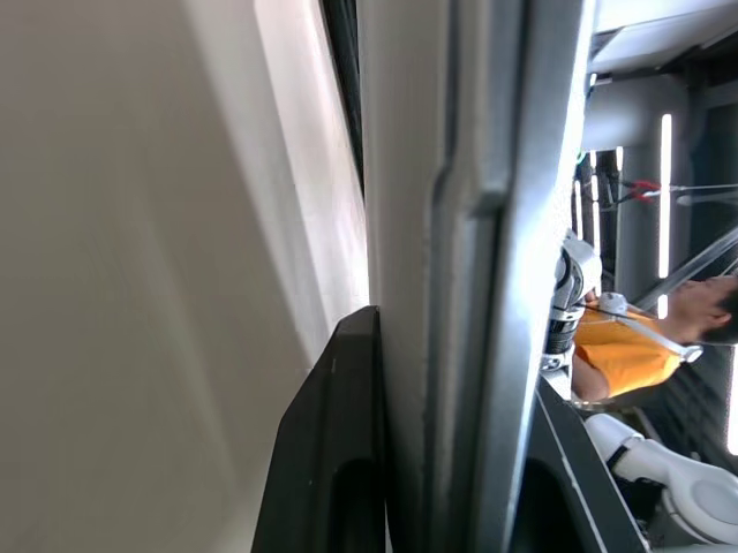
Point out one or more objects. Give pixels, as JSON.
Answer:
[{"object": "orange shirt", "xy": [623, 358]}]

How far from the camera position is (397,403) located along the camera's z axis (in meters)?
0.061

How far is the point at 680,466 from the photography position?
0.341 meters

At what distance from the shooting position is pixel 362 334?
0.076m

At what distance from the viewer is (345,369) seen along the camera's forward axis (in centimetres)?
7.0

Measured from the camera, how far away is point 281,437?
64mm

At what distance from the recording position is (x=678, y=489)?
324mm

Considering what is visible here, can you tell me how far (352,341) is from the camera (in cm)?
7.5

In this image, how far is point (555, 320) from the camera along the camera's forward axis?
46.0cm
